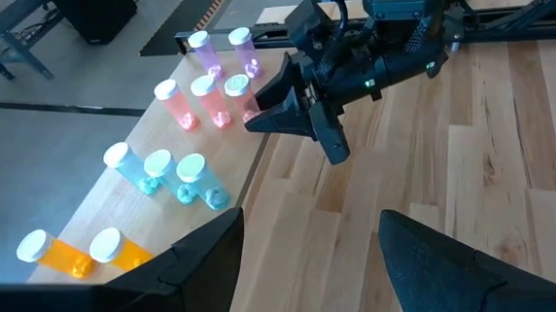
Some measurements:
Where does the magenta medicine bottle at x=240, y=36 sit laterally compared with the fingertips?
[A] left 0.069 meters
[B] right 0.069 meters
A
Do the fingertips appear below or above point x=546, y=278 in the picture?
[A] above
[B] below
A
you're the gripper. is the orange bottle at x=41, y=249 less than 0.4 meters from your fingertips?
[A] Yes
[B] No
A
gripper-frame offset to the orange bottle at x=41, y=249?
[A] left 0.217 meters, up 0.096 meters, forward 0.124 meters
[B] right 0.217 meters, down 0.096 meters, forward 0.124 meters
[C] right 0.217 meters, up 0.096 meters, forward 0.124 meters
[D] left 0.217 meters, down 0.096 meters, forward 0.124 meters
D
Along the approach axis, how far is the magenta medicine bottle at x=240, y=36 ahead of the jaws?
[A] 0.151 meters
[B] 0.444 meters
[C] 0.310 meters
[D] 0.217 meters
C
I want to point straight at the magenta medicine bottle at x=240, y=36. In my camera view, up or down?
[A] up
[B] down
A
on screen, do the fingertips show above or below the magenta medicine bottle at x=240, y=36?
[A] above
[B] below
B
